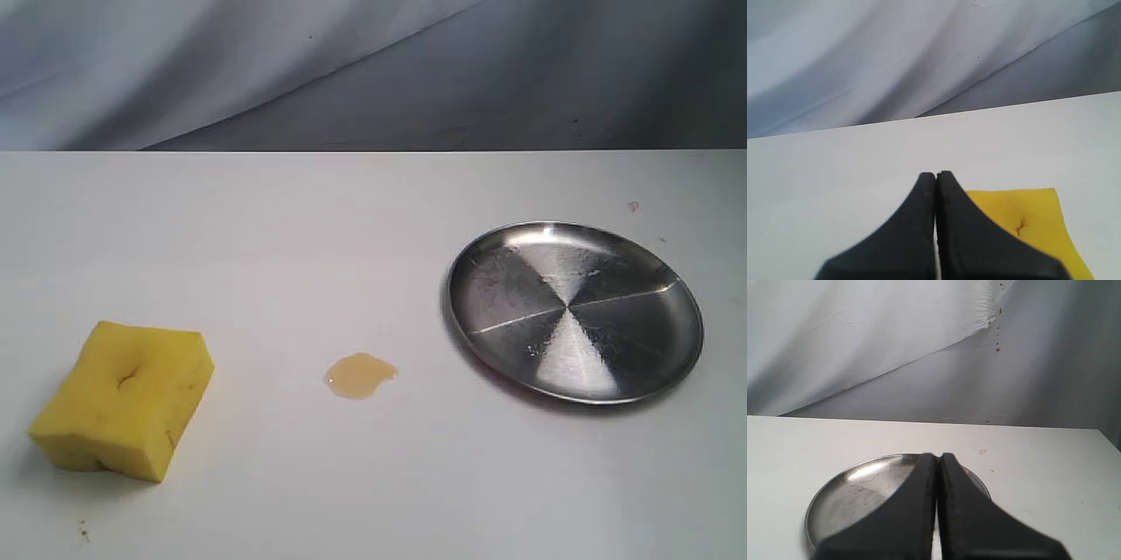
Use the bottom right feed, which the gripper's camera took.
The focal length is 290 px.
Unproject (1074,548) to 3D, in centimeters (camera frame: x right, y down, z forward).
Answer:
(18.1, 18.0, 37.2)

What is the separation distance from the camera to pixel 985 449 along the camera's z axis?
23.81 inches

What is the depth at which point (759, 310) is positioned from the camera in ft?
2.761

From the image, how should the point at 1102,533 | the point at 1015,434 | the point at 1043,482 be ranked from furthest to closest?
the point at 1015,434 → the point at 1043,482 → the point at 1102,533

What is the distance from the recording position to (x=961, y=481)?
9.6cm

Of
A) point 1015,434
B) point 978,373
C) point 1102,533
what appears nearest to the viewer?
point 1102,533

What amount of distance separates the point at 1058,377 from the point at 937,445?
0.471 m

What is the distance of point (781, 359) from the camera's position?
904 millimetres

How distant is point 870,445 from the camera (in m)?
0.616

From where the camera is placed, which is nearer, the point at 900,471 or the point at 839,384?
the point at 900,471

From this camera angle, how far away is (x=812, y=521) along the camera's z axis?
39.6 cm

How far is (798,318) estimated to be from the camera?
2.771ft

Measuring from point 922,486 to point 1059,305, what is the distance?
32.60 inches

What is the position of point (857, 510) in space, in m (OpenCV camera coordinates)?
(-0.111, 0.151, 0.427)

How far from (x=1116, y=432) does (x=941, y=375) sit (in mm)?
586

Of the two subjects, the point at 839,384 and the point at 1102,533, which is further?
the point at 839,384

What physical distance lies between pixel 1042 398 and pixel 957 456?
44.7cm

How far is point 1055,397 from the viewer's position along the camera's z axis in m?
0.892

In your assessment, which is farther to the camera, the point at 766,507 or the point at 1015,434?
the point at 1015,434

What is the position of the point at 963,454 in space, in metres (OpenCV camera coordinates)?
(0.063, 0.095, 0.586)

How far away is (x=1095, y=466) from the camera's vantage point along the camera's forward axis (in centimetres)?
55.4

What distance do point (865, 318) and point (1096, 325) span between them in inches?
25.18

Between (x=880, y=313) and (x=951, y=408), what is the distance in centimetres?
36.3
